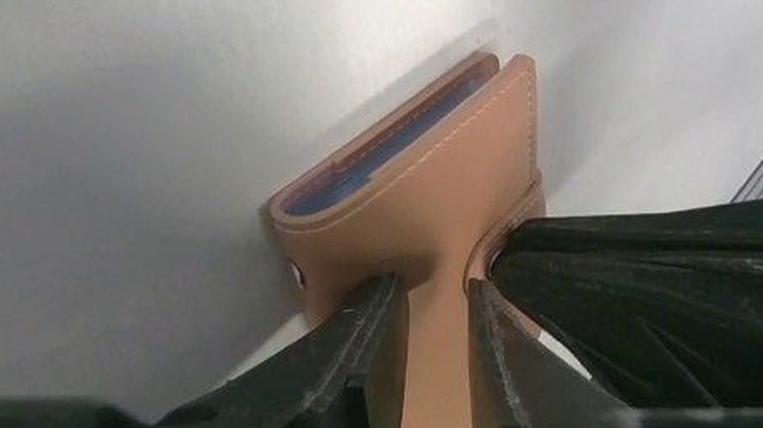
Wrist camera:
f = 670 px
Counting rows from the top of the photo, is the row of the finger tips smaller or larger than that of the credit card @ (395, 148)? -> Larger.
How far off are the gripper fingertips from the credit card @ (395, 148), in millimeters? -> Approximately 32 millimeters.
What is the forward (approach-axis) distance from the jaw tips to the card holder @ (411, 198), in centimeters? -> Approximately 0.9 centimeters.
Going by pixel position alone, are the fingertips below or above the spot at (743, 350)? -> Above.
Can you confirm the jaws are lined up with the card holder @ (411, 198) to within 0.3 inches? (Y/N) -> N.
